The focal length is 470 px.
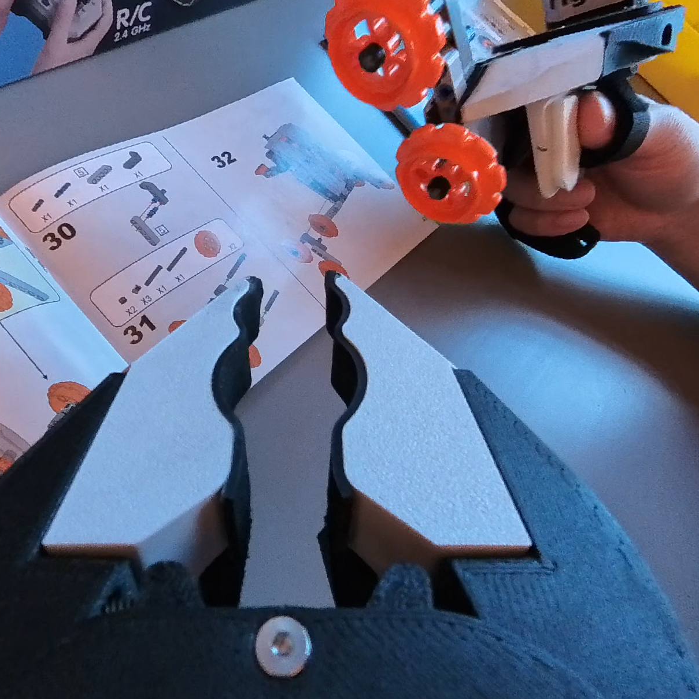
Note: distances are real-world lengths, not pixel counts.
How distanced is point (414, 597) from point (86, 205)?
0.187m

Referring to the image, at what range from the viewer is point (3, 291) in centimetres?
14.6

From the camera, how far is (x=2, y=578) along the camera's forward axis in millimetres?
57

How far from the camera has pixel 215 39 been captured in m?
0.252

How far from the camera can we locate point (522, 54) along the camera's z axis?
0.543 feet

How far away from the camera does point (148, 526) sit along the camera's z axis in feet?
0.212

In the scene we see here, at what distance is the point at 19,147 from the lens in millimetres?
179

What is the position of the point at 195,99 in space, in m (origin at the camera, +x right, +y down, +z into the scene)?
(-0.084, -0.133, 0.230)

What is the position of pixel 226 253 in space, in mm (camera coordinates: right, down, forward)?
(-57, -44, 201)

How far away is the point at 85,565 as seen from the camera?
0.197 ft

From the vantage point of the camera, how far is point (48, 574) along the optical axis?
58mm

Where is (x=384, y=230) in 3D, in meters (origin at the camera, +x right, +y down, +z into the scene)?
(0.016, -0.066, 0.254)

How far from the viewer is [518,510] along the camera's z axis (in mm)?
73

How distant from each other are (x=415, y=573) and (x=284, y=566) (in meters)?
0.124
